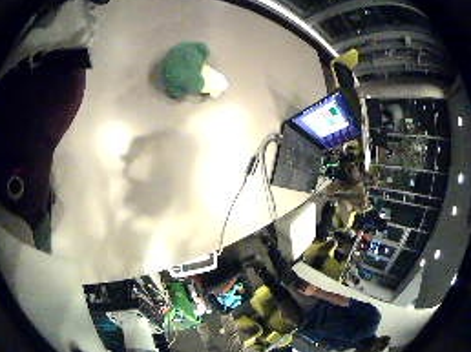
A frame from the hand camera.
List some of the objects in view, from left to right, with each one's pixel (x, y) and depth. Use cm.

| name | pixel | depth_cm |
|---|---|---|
| green plush toy | [181, 66] | 22.4 |
| white power strip | [203, 263] | 98.2 |
| yellow chair | [331, 267] | 152.7 |
| black laptop | [333, 121] | 43.3 |

